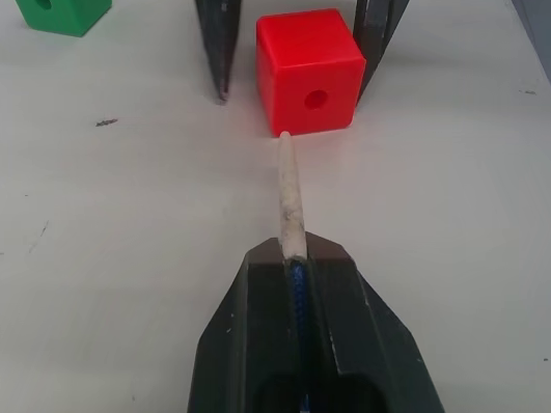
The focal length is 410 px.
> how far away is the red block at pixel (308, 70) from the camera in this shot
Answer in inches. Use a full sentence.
Measured from the camera, the red block at pixel (308, 70) is 4.8 inches away.
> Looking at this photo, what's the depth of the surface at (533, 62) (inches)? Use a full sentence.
Seen from the camera, the surface at (533, 62) lies at a depth of 6.9 inches.
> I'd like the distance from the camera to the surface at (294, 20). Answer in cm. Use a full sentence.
The surface at (294, 20) has a depth from the camera of 13.4 centimetres.
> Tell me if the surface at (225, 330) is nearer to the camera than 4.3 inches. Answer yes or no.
Yes
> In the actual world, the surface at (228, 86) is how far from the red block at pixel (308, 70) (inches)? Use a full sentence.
The distance separating the surface at (228, 86) and the red block at pixel (308, 70) is roughly 1.8 inches.
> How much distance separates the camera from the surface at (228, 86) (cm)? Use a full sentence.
The estimated depth of the surface at (228, 86) from the camera is 15.9 centimetres.
